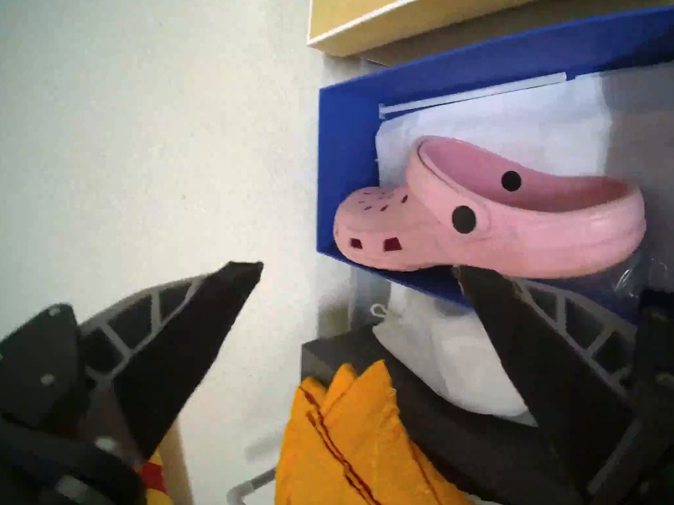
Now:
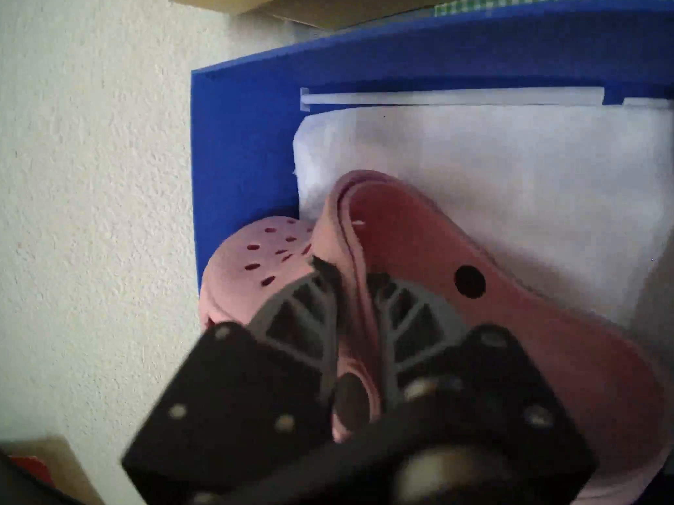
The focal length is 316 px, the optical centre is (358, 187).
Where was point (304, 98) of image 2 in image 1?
[381, 110]
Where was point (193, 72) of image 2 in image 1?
[321, 89]
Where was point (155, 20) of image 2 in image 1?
[282, 60]
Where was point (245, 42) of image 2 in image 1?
[333, 78]
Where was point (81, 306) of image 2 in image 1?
[220, 248]
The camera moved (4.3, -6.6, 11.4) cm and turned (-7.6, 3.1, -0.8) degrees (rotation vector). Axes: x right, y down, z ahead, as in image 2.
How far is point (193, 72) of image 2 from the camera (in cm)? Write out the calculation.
Match in image 1: (321, 89)
Lens distortion: too large to triangulate
Depth by eye ≈ 17.0 cm
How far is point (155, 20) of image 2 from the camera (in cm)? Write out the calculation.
Match in image 1: (282, 60)
Lens distortion: too large to triangulate
Depth by eye ≈ 19.7 cm
